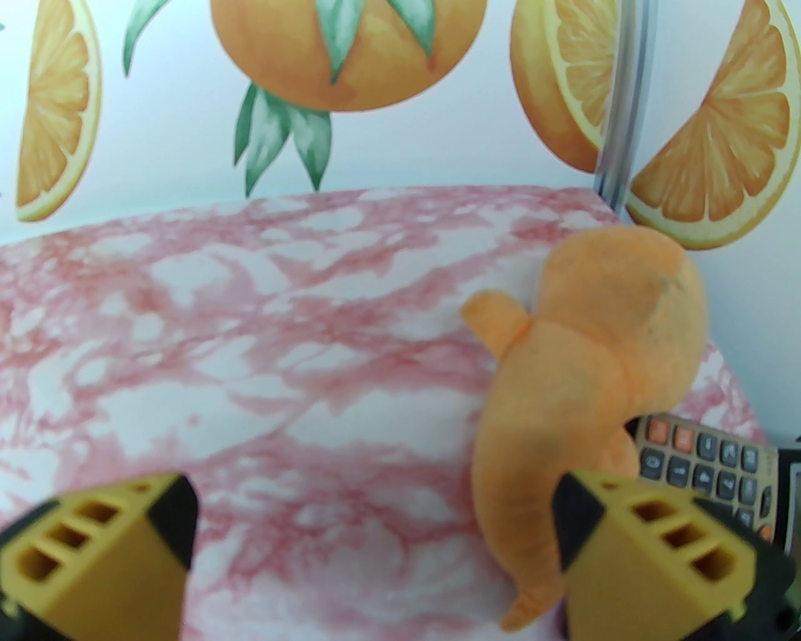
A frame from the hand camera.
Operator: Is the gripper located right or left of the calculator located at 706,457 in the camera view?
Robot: left
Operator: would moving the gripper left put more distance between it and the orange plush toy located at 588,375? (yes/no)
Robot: yes
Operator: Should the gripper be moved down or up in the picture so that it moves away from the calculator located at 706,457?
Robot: up
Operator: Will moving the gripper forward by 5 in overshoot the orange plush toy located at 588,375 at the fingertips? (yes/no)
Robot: yes
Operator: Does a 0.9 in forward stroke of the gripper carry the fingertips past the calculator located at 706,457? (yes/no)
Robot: no
